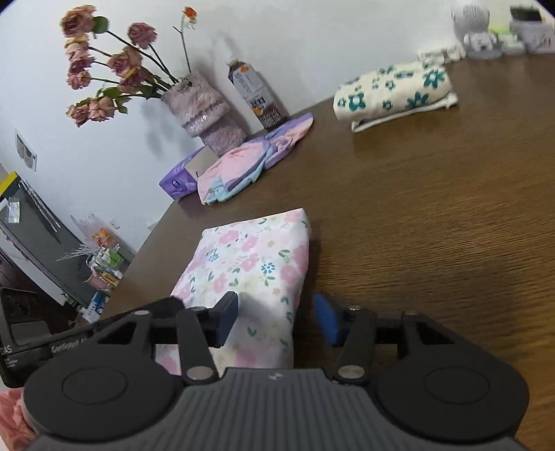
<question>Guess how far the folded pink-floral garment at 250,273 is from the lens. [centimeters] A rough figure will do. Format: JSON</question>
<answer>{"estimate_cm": 17}</answer>
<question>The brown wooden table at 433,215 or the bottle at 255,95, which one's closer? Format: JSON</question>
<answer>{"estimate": "brown wooden table"}</answer>
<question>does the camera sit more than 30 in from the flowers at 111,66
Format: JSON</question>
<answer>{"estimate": false}</answer>
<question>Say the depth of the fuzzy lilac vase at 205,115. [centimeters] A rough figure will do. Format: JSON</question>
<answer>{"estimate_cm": 58}</answer>
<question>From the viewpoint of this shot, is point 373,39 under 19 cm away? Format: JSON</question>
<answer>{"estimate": false}</answer>
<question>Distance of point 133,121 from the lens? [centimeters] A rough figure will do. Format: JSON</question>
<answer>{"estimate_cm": 81}</answer>
